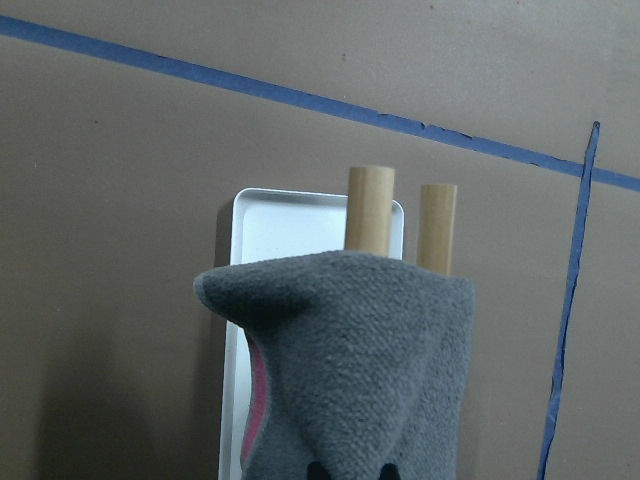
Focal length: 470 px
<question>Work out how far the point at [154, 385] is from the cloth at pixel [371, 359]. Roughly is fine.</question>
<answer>18 centimeters</answer>
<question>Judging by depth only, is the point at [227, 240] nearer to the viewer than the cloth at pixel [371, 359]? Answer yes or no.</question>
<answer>no</answer>
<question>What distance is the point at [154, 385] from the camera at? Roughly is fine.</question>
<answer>27 centimeters</answer>
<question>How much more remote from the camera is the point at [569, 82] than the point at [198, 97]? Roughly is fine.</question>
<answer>7 centimeters</answer>
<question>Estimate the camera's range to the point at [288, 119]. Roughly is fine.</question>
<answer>28 centimeters</answer>
